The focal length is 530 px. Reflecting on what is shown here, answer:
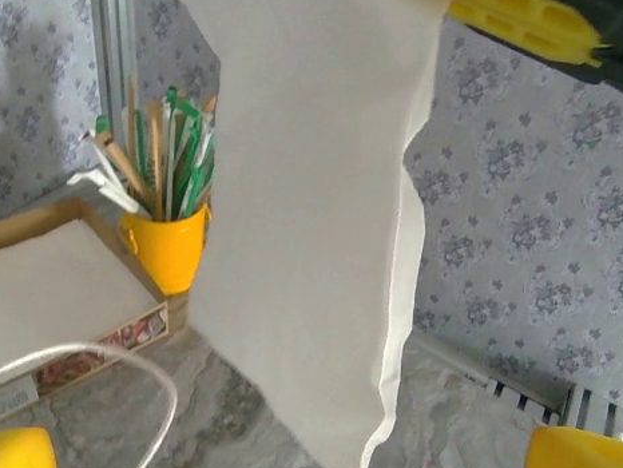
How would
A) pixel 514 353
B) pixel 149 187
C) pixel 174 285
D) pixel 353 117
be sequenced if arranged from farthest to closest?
pixel 514 353
pixel 174 285
pixel 149 187
pixel 353 117

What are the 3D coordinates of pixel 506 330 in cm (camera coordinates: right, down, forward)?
(24.2, 12.1, 66.1)

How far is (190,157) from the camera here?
1.808 ft

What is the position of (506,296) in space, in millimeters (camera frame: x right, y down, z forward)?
(232, 75, 637)

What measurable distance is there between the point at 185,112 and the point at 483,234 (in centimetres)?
35.8

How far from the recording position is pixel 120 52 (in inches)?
28.77

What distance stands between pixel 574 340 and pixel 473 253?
0.501ft

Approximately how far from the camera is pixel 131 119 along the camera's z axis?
0.568 metres

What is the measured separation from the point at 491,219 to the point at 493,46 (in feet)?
0.613

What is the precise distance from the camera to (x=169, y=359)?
0.562 metres

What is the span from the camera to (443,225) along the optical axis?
0.634 m

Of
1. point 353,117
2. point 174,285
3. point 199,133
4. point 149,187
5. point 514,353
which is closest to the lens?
point 353,117

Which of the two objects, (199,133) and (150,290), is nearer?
(199,133)

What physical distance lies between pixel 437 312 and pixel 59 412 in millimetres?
470

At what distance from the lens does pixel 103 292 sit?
1.869 feet

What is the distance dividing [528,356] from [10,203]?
0.718m

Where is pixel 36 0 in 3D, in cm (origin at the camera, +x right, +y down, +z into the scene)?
(-32.7, -27.8, 61.5)

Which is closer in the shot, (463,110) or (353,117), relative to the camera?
(353,117)

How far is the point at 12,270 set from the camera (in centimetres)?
58.0

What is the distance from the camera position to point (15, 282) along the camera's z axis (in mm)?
567

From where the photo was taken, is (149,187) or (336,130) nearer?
(336,130)

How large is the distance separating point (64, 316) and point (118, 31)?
0.401 meters

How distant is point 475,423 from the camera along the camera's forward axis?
57.5 cm
